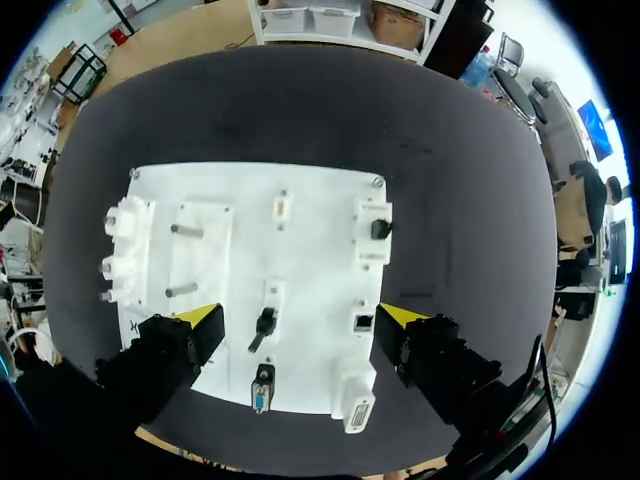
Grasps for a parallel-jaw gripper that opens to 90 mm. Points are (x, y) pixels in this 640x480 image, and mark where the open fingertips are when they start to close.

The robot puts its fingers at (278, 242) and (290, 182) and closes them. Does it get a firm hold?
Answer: Yes

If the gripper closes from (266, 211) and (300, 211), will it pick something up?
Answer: Yes

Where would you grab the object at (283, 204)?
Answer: [[264, 210], [303, 212]]

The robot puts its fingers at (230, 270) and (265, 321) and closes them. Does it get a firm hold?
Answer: No

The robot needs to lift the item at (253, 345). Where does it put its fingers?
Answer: [[247, 319], [288, 328]]

